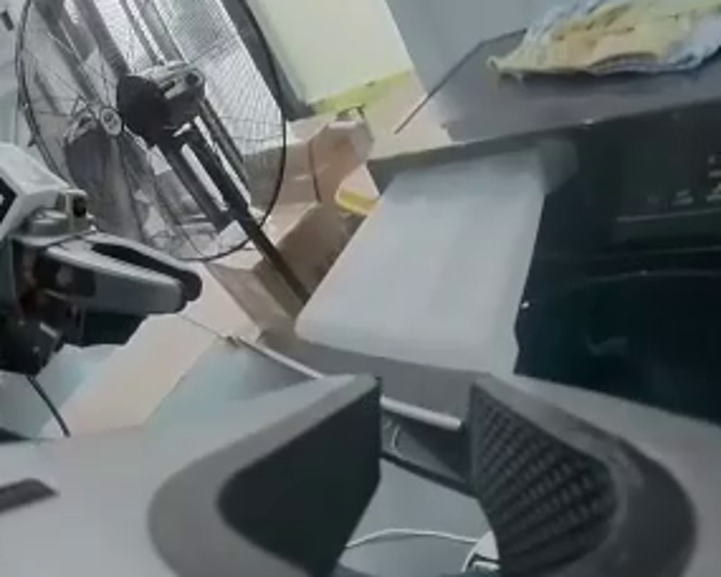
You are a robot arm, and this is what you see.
Of the spot at (130, 383) and the spot at (573, 112), the one nearer the lens is the spot at (573, 112).
The depth of the spot at (309, 34) is 149 centimeters.
Relative to the spot at (87, 229), the spot at (231, 294) is further back by 137 centimeters.
